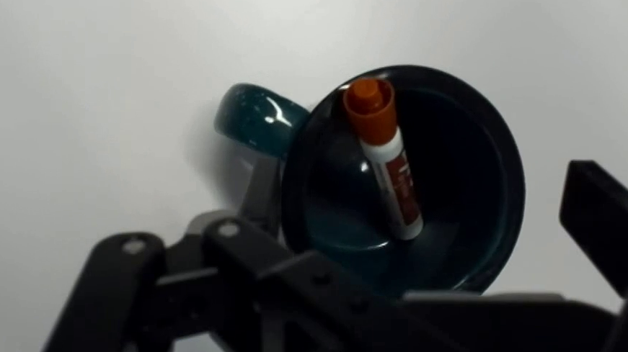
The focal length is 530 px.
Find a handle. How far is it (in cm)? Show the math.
Position in the image: (259, 119)
Opposite edges: (245, 146), (273, 91)
Span in the image = √((273 − 245)² + (146 − 91)²) = 62 px
Actual span ≈ 2.5 cm
Depth = focal length × actual span / span in the image = 530 × 2.5 / 62 = 21.4 cm
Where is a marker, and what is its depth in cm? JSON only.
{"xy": [392, 167], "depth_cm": 21.8}
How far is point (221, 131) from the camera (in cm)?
22.8
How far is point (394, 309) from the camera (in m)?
0.09
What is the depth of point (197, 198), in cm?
27.7
